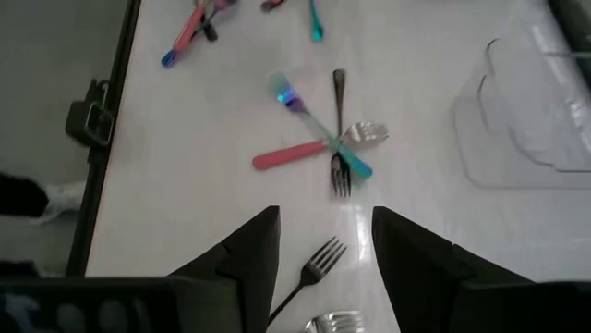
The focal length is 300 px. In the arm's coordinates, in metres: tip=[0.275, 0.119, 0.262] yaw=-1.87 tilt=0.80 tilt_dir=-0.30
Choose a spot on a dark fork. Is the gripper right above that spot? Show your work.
Dark fork: pixel (309, 268)
Going straight down, the gripper lands at: (306, 280)
Offset right in the image ≈ 0.003 m
Offset up in the image ≈ 0.013 m
Image right, in the arm's axes = (cos(yaw), sin(yaw)) = (cos(-1.87), sin(-1.87)) = (-0.295, -0.956)
Image up, in the arm's axes = (-sin(yaw), cos(yaw)) = (0.956, -0.295)
Move = offset right × image right + offset up × image up = 0.003 × (-0.295, -0.956) + 0.013 × (0.956, -0.295) = (0.012, -0.007) m
New position = tip + move = (0.275, 0.119) + (0.012, -0.007) = (0.287, 0.112) m
Length of the move = √(0.012² + (-0.007)²) = 0.014 m
Lined up (within 0.02 m)? 0.014 < 0.02, so yes
